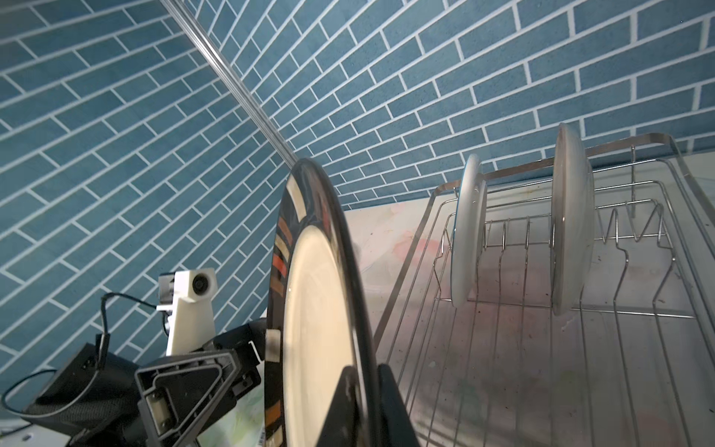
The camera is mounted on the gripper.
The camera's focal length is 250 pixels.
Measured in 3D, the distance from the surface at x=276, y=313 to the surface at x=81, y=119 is 71.9 centimetres.
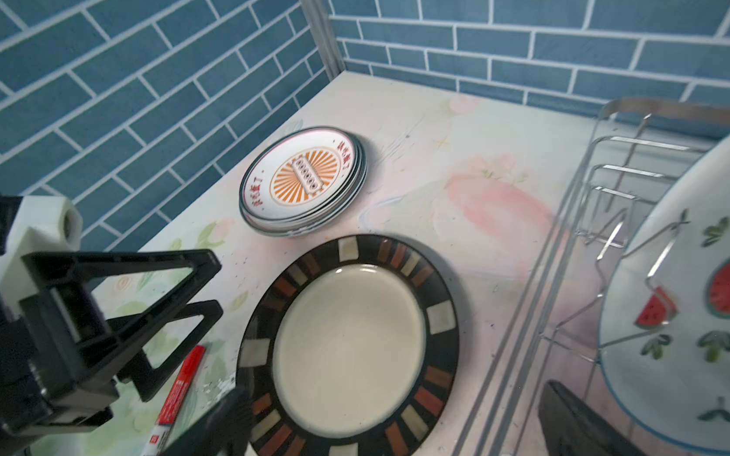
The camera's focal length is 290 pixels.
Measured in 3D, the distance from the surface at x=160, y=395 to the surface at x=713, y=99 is 70.9 centimetres.
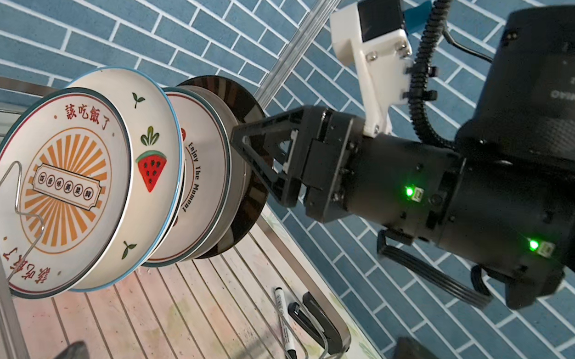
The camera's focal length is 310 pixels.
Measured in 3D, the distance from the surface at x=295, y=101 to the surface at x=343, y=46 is 60.8 centimetres.
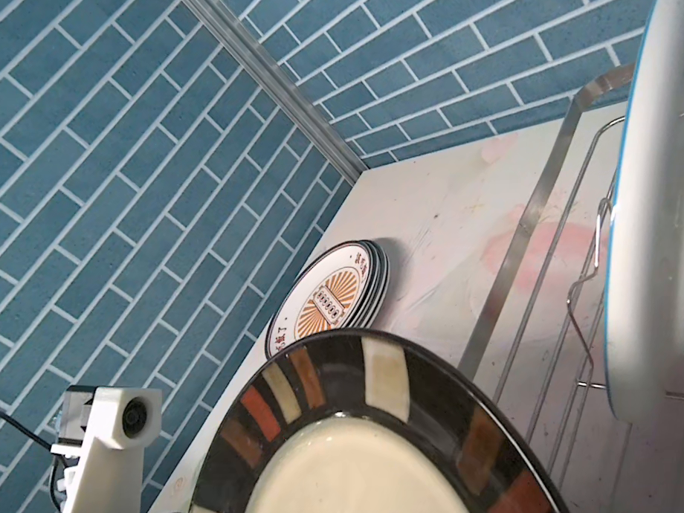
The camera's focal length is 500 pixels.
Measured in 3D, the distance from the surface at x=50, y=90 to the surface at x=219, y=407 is 46.8 centimetres.
